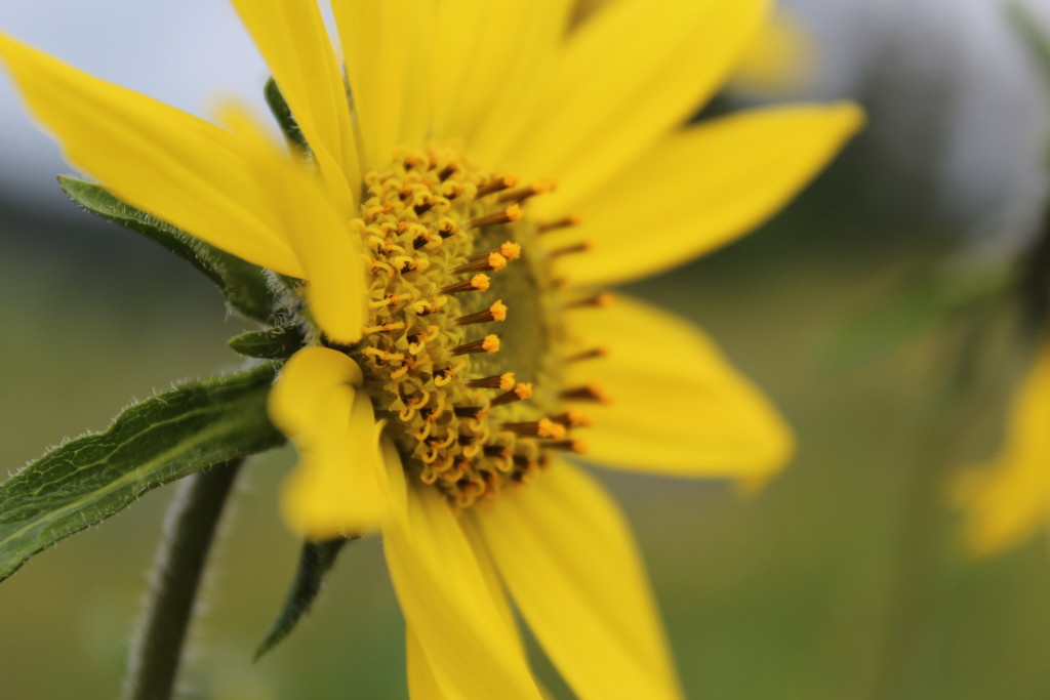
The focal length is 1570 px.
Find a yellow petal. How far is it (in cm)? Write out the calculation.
Pixel: (705, 189)
Edge pixels: (567, 271), (857, 110)
Span in pixels = sqrt((857 - 567)^2 + (271 - 110)^2) = 332 px
Actual span: about 2.4 cm
Distance = focal length * actual span / span in pixels = 1570 * 2.4 / 332 = 11.3 cm
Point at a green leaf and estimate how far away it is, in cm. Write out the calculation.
Pixel: (185, 247)
Edge pixels: (58, 177), (273, 303)
Span in pixels = sqrt((273 - 58)^2 + (303 - 177)^2) = 249 px
Actual span: about 1.3 cm
Distance = focal length * actual span / span in pixels = 1570 * 1.3 / 249 = 8.2 cm
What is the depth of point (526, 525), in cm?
9.9
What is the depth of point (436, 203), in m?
0.094
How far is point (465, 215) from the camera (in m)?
0.097
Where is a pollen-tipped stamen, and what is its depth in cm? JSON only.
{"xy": [536, 428], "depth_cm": 9.6}
